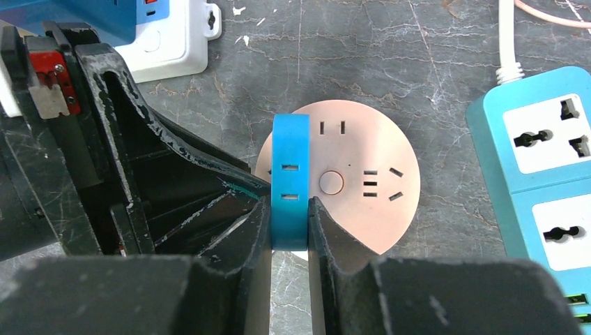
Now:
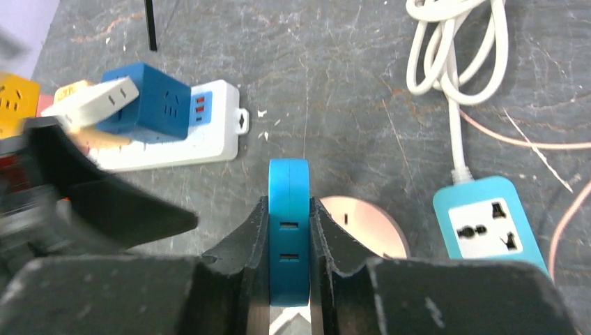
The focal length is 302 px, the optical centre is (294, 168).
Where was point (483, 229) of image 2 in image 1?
[547, 135]
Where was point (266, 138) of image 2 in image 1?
[246, 43]
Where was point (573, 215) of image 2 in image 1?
out of view
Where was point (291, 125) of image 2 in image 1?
[280, 24]
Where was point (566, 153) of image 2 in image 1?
out of view
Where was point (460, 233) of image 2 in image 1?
[517, 142]
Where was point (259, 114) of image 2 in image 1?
[235, 11]
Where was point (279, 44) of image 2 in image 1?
out of view
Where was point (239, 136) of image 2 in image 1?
[209, 41]
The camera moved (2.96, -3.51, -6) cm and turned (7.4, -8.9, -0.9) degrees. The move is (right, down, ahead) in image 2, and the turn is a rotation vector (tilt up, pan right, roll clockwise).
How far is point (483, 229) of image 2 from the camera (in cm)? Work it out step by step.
In image 1: (547, 135)
Lens distortion: small
With the camera's turn undone = (547, 135) rotated by (-7.4, 8.9, 0.9) degrees = (638, 177)
Disparity in x = 638 − 483 = 155 px
Pixels from centre = 638 − 294 = 344 px
Depth = (focal length × move right − pixels from centre × move ahead) ÷ disparity = (302 × 2.96 − 344 × (-6)) ÷ 155 = (893.92 − (-2064)) ÷ 155 = 2957.92 ÷ 155 = 19.1 cm
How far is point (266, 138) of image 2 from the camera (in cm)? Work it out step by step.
In image 1: (246, 43)
Lens distortion: small
With the camera's turn undone = (246, 43) rotated by (-7.4, 8.9, 0.9) degrees = (296, 87)
Disparity in y = 87 − 138 = -51 px
Pixels from centre = 87 − 168 = -81 px
Depth = (focal length × move down − pixels from centre × move ahead) ÷ disparity = (302 × (-3.51) − (-81) × (-6)) ÷ (-51) = (-1060.02 − 486) ÷ (-51) = -1546.02 ÷ (-51) = 30.3 cm
